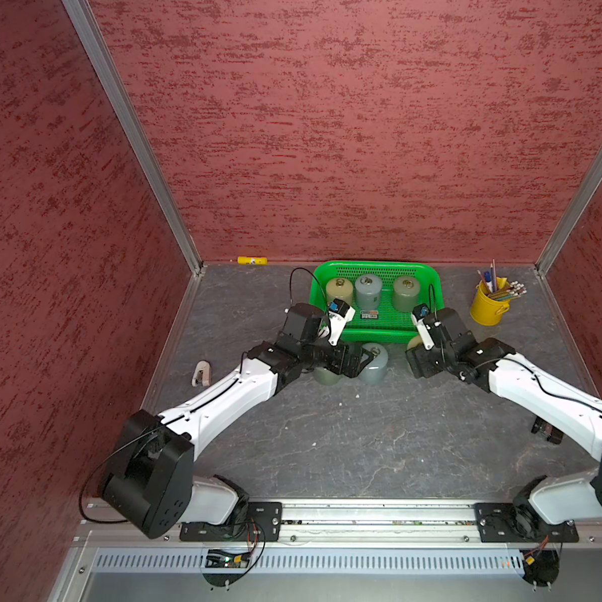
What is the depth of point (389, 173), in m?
1.000
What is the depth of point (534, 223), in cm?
114.5
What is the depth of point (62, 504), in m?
0.708
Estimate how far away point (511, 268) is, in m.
1.228
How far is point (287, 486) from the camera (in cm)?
80.3
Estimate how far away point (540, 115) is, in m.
0.883
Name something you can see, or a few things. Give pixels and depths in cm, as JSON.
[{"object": "yellow glue stick", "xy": [255, 260], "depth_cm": 124.3}, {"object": "small beige clip object", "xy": [202, 369], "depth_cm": 96.0}]
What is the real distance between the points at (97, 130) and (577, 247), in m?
1.291
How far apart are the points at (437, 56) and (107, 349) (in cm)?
98.3
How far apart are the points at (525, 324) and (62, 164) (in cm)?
119.4
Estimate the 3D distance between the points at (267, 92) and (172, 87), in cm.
22.0
